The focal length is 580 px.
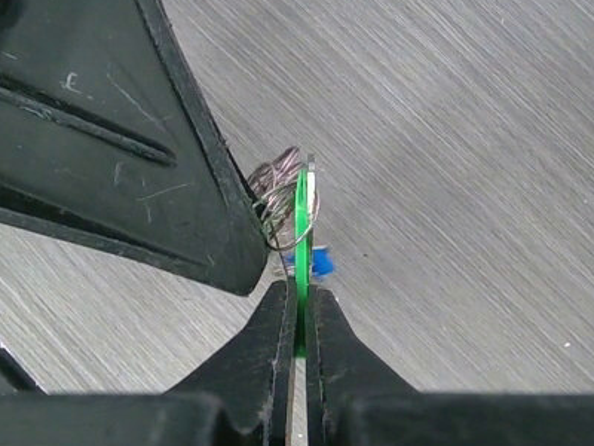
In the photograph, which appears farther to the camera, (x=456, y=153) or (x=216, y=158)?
(x=456, y=153)

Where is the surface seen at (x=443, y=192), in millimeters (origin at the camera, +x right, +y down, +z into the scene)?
(109, -23, 430)

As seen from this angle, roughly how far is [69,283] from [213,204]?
12.58 inches

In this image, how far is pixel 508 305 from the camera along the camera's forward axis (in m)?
0.420

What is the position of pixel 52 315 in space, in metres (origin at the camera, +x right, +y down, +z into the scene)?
(-0.172, 0.066, 0.413)

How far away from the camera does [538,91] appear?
0.442 meters

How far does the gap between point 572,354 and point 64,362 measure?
0.364 metres

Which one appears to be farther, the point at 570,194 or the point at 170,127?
the point at 570,194

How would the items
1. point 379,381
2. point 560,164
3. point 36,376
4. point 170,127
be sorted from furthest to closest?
point 560,164 > point 36,376 > point 170,127 > point 379,381

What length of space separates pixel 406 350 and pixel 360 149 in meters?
0.150

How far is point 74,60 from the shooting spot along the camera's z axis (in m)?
0.120

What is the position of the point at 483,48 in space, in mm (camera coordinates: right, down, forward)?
(144, -135, 445)

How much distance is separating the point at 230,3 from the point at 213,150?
35.1 cm

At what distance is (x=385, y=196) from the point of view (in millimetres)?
429

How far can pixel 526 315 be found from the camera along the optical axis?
41.9 cm

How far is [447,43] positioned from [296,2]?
0.396ft

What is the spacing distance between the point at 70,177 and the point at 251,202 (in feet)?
0.132

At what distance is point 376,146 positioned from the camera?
43.3 cm

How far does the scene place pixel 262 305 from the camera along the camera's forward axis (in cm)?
12.6

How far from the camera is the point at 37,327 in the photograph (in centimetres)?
41.1

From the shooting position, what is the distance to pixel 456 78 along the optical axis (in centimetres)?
44.2

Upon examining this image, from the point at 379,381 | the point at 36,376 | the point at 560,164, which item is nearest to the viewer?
the point at 379,381

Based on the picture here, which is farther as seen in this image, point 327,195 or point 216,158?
point 327,195
